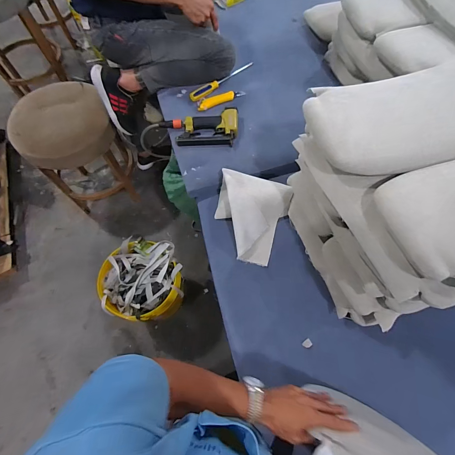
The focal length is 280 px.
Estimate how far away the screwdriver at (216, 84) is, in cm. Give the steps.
Opposite edges: (190, 99), (253, 63)
Real size across the view ≈ 26.2 cm
Size in the image = √((253 - 190)² + (99 - 63)²) = 73 px
Distance from the camera = focal length × real size / size in the image = 280 × 26.2 / 73 = 100.5 cm
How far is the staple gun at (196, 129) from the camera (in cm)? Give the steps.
Opposite edges: (163, 126), (238, 126)
Real size across the view ≈ 24.5 cm
Size in the image = 238 - 163 = 75 px
Distance from the camera = focal length × real size / size in the image = 280 × 24.5 / 75 = 91.5 cm
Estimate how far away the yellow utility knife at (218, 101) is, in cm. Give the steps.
Opposite edges: (197, 109), (244, 92)
Real size across the view ≈ 17.3 cm
Size in the image = √((244 - 197)² + (109 - 92)²) = 50 px
Distance from the camera = focal length × real size / size in the image = 280 × 17.3 / 50 = 96.9 cm
